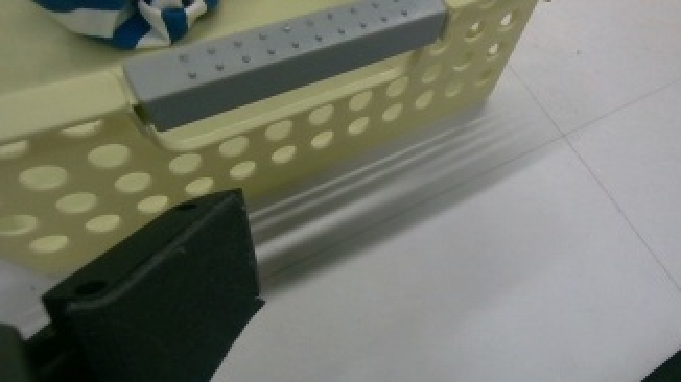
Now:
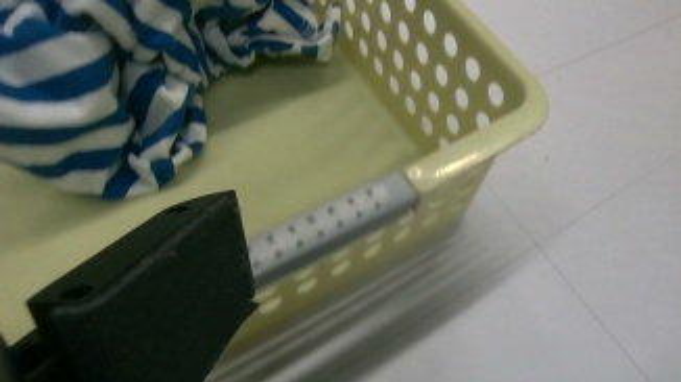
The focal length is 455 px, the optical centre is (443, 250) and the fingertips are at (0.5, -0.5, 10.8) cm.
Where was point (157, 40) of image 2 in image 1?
out of view
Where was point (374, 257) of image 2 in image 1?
[394, 122]
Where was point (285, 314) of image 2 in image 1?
[300, 172]
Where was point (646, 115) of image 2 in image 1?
out of view
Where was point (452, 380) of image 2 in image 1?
[466, 256]
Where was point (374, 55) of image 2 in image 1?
out of view
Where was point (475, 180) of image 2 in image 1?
[504, 46]
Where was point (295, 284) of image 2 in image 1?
[310, 131]
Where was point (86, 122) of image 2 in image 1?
out of view
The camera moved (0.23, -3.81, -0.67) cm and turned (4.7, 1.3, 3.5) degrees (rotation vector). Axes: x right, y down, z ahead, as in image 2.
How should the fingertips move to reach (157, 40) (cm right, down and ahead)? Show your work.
Same point in image 1: out of view, so can't triangulate
Depth ≈ 17.4 cm
Right of the camera = (x - centre x) · depth / focal length = (157 - 443) · 17.4 / 455 = -10.9 cm
Down from the camera = (y - centre y) · depth / focal length = (40 - 250) · 17.4 / 455 = -8.0 cm
From the fingertips = (right, down, depth) - fingertips = (-10.9, -8.0, 17.4) - (0.5, -0.5, 10.8) = (-11.4, -7.5, 6.6) cm
Between the fingers? no
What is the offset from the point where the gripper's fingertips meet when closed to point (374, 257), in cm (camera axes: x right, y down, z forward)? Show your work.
Same point in image 1: (394, 122)
Lens distortion: small
Corrected for the turn = (394, 122) rotated by (-4.7, -1.3, -3.5) degrees = (378, 165)
Shift in y = 165 - 257 = -92 px
Pixels from centre = 165 - 250 = -85 px
Depth = (focal length · move down - pixels from centre · move ahead) / shift = (455 · (-3.81) - (-85) · (-0.67)) / (-92) = (-1733.55 - 56.95) / (-92) = -1790.5 / (-92) = 19.5 cm
Right of the camera = (x - centre x) · depth / focal length = (374 - 443) · 19.5 / 455 = -3.0 cm
Down from the camera = (y - centre y) · depth / focal length = (257 - 250) · 19.5 / 455 = 0.3 cm
From the fingertips = (right, down, depth) - fingertips = (-3.0, 0.3, 19.5) - (0.5, -0.5, 10.8) = (-3.5, 0.8, 8.7) cm
Between the fingers? no
